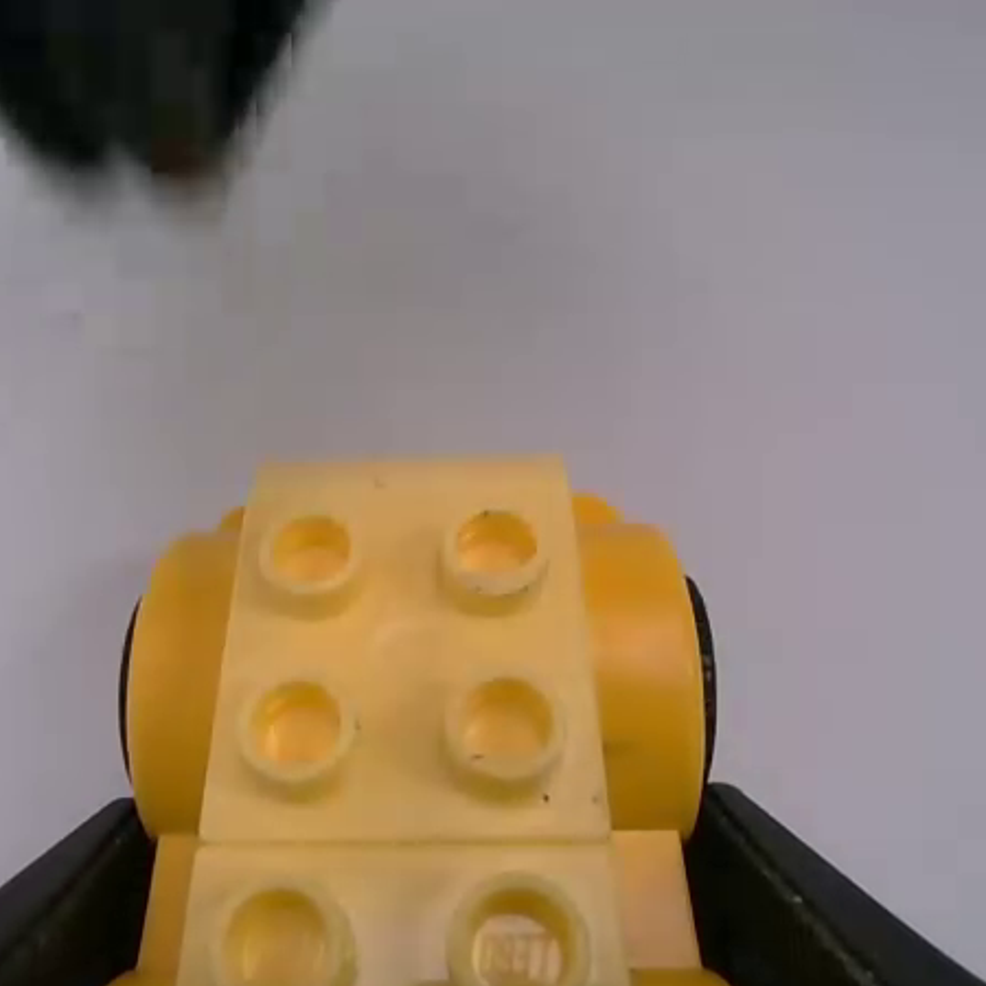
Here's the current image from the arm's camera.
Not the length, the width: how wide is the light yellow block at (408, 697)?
1.2 inches
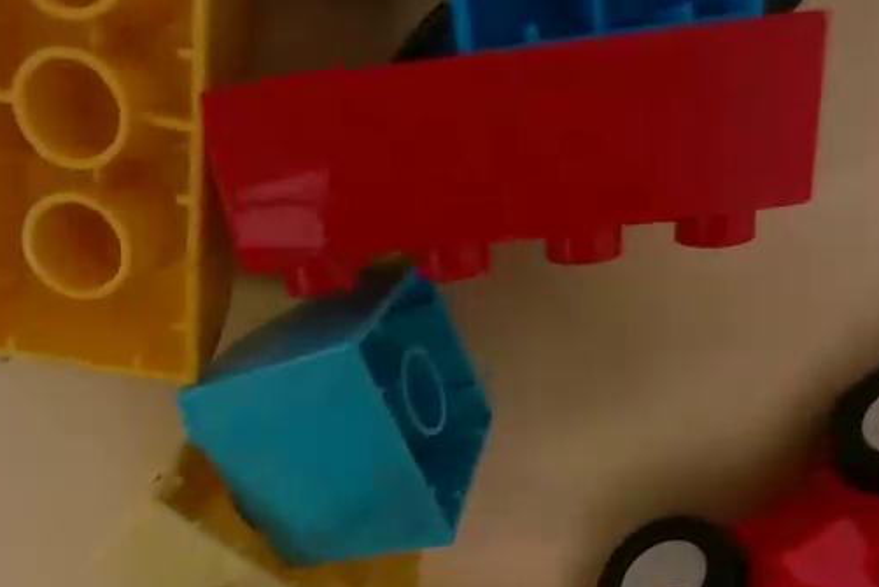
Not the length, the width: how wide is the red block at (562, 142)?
0.8 inches
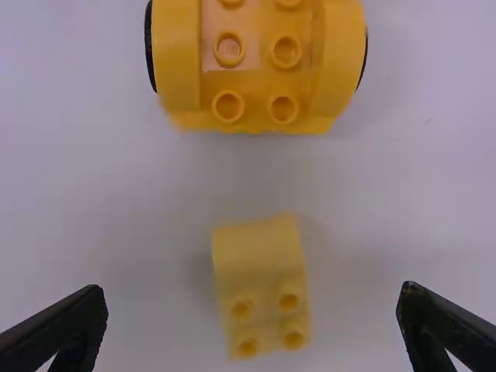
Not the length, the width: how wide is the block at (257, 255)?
1.2 inches
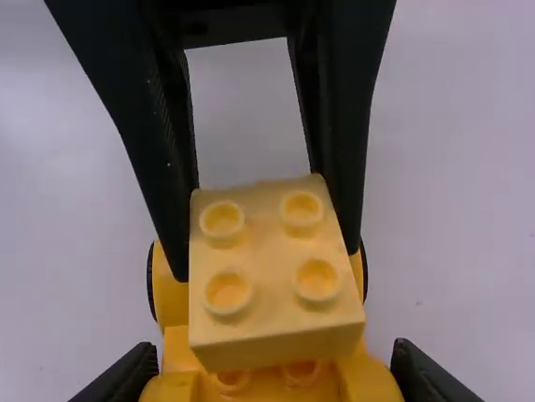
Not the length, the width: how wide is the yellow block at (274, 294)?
1.3 inches
